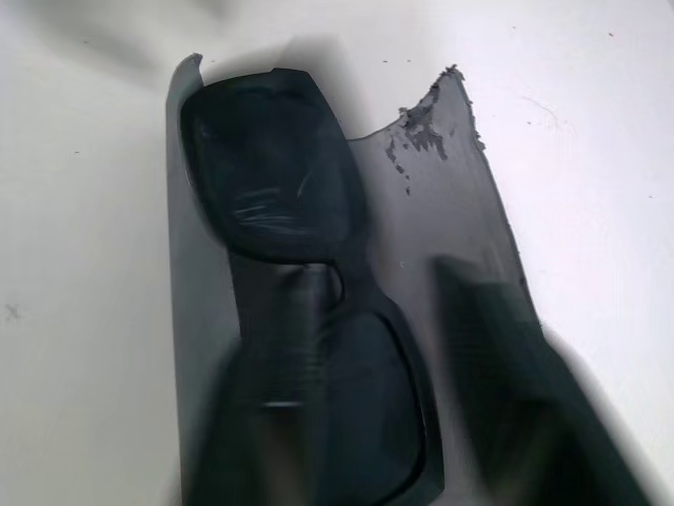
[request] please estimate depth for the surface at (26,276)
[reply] 5.5 inches
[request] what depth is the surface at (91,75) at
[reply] 6.8 inches
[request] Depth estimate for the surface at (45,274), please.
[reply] 5.5 inches
